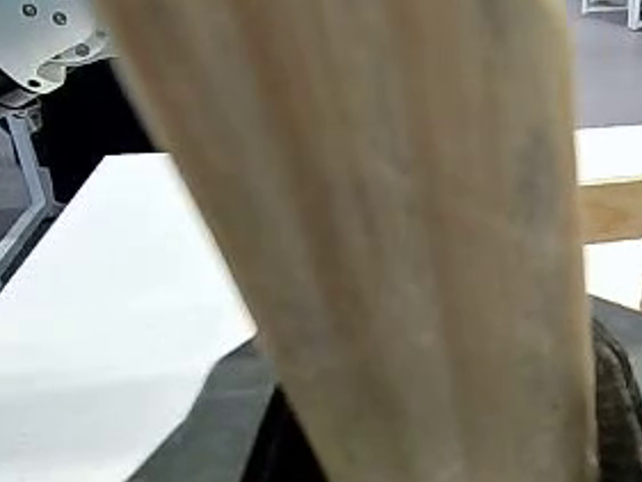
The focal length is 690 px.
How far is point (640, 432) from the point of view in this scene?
5.7 cm

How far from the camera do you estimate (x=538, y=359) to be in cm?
5.9

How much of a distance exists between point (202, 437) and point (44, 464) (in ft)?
1.082

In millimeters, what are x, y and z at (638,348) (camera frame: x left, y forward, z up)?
(-31, 64, -11)

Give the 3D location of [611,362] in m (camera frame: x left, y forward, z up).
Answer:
(-0.029, 0.064, -0.012)

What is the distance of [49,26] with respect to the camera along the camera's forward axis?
0.337 m

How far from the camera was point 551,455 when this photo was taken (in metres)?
0.063

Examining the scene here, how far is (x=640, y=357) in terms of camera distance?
2.46 inches

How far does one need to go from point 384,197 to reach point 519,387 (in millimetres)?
21

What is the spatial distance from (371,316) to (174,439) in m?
0.023

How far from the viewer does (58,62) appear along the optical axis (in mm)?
352

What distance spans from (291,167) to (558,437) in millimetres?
35

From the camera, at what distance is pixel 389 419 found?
0.206 feet

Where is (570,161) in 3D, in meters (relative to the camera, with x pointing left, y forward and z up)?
(-0.021, 0.057, 0.007)

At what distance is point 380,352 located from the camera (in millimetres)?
60

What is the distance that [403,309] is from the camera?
0.059m
